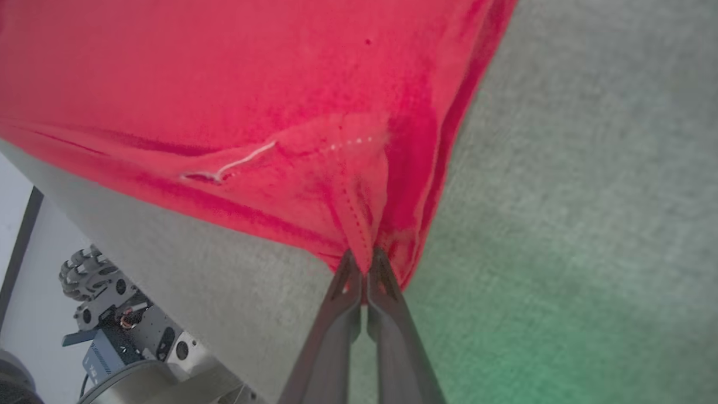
- How much farther away does pixel <263, 134> sit than pixel <674, 281>? Answer in a sentence.
- The extra depth of pixel <263, 134> over pixel <674, 281> is 0.036 meters.
